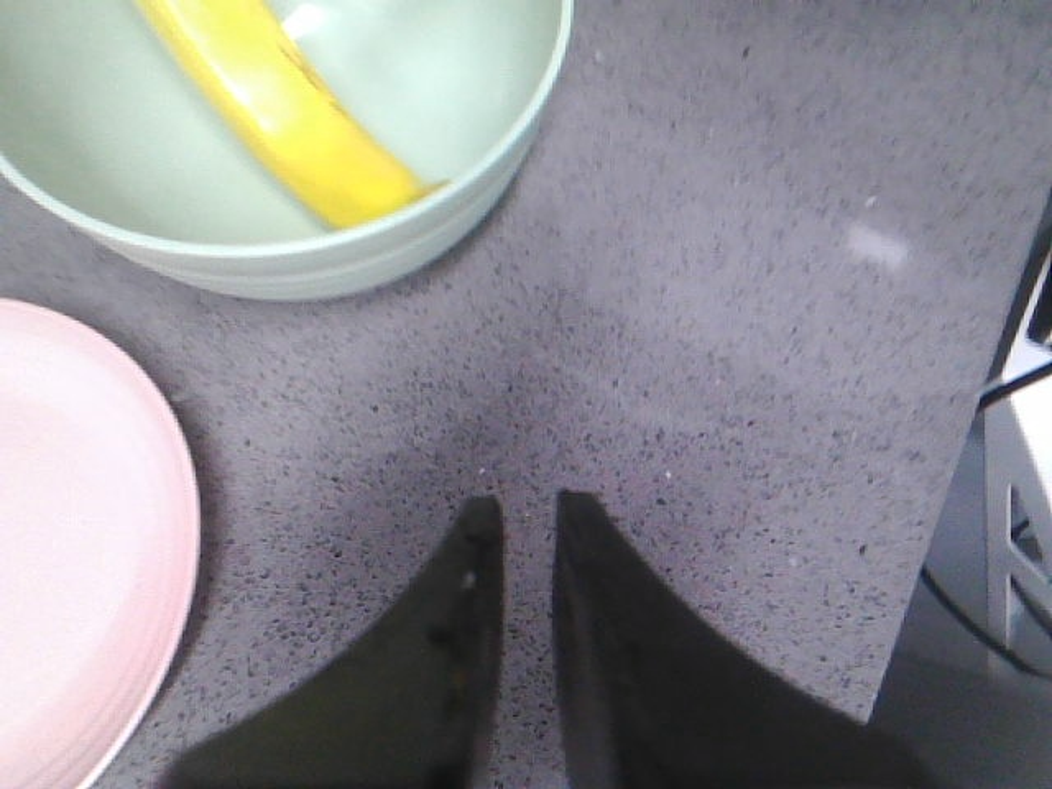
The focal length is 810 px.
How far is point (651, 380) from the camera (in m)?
0.316
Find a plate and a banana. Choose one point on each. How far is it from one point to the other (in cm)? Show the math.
Plate: pixel (83, 544), depth ≈ 28.1 cm
Banana: pixel (288, 115), depth ≈ 30.5 cm
Gap in the image plane ≈ 16.7 cm
Depth gap = 30.5 - 28.1 = 2.4 cm
Distance = √(gap in the image plane² + depth gap²) = √(16.7² + 2.4²) = 16.9 cm
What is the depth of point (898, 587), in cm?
28.8
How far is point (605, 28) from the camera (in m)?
0.386
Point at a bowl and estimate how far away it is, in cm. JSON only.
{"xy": [479, 183], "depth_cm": 24.4}
